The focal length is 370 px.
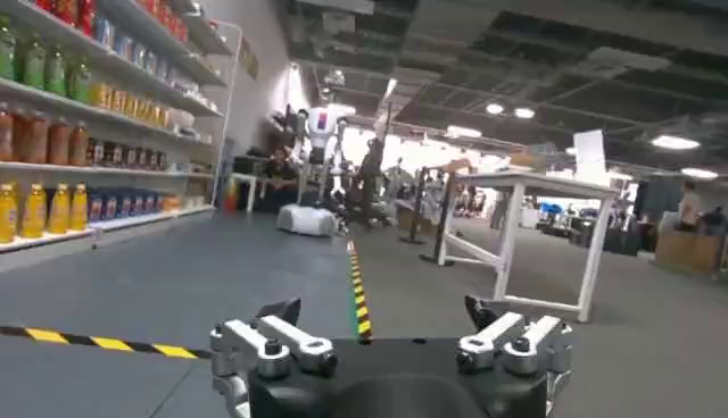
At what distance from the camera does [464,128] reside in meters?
6.979
